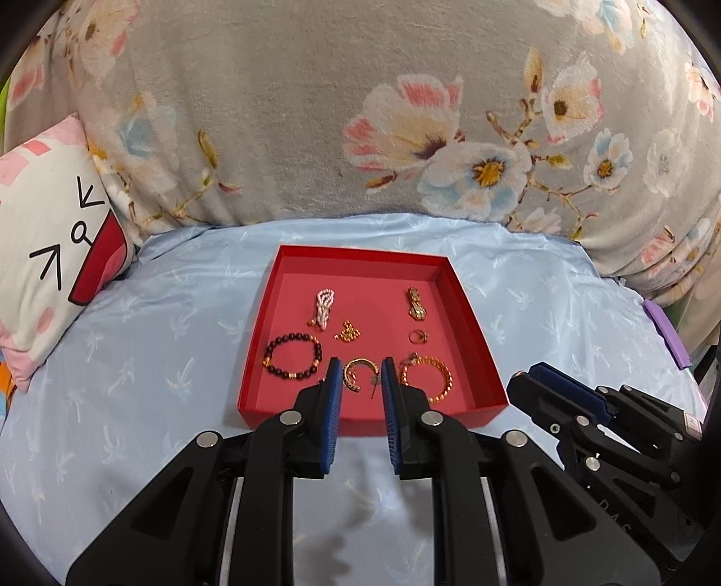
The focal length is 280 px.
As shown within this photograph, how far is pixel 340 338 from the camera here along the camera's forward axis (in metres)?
0.322

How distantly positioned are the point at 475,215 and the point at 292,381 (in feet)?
1.517

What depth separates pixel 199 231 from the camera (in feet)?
1.420

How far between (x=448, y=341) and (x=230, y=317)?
27.8 cm

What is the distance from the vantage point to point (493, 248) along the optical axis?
0.481 m

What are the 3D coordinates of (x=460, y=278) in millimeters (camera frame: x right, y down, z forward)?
(159, -22, 422)

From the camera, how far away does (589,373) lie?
0.305m

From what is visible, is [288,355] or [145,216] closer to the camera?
[288,355]

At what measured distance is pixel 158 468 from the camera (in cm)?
16.6

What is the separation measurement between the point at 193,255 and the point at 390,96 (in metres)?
0.381

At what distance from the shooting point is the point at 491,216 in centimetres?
51.8

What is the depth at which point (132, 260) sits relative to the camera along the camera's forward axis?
41.8cm

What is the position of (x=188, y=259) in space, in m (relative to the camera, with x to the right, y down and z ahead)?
(-0.268, -0.051, 0.370)

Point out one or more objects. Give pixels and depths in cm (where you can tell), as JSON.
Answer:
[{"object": "cat-face cushion", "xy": [54, 252]}, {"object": "gold hoop earring", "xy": [357, 372]}, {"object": "shallow red tray", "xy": [473, 333], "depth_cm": 30.1}, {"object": "gold chain hoop", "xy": [428, 377]}, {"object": "ring", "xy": [418, 336]}, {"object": "purple strip", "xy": [667, 333]}]

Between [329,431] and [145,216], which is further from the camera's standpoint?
[145,216]

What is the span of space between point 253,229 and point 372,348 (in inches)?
11.20

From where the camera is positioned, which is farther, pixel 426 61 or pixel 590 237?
pixel 590 237

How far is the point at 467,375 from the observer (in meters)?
0.298
